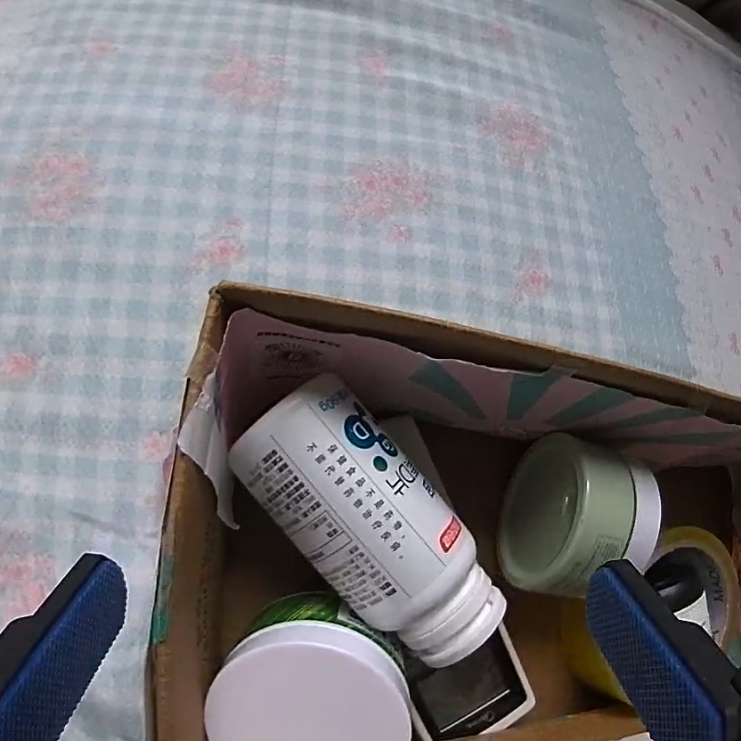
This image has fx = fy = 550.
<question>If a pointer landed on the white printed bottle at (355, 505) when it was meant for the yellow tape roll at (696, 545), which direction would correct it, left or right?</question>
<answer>Right</answer>
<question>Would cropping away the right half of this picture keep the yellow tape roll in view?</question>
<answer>No</answer>
